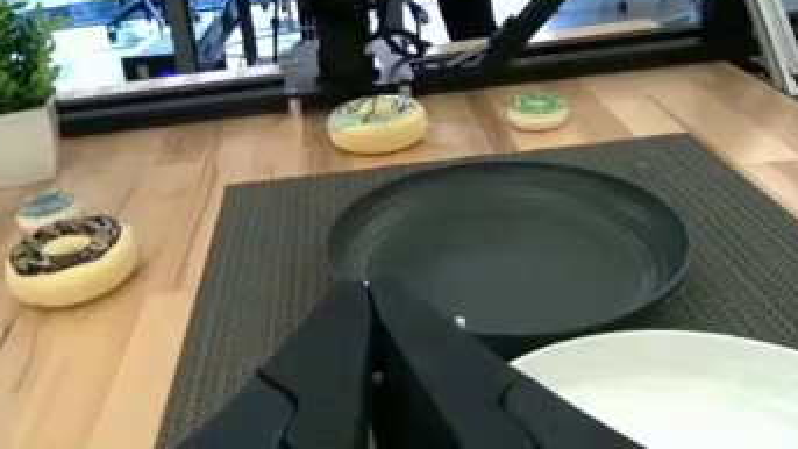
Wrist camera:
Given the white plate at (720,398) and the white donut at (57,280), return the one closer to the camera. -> white plate
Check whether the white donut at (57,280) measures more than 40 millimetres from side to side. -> Yes.
